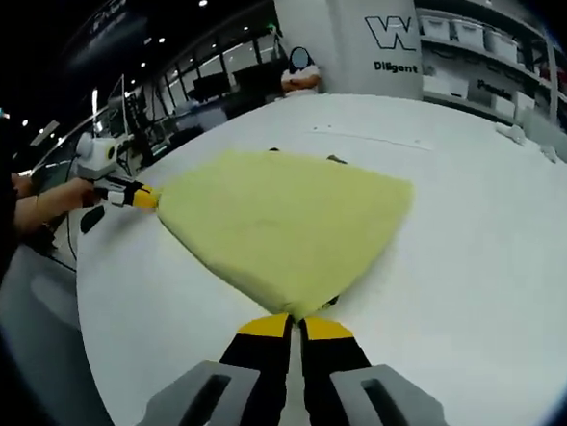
Q1. Is the garment at (281, 217) nearer the camera than the spot at (428, 288), or is it the reverse?
A1. the spot at (428, 288)

Q2. Is it the case that the spot at (255, 289) is closer to the camera than the spot at (296, 171)? (yes/no)
A2. yes

Q3. Tell me how far into the scene the spot at (234, 74) sits, measured from the camera. A rough figure will do.
A3. 126 inches

Q4. Check whether the distance from the camera to the spot at (386, 209) exceeds 3 inches. (yes/no)
A4. yes

Q5. Check which of the spot at (149, 86) and the spot at (256, 180) is farther from the camera.
A5. the spot at (149, 86)

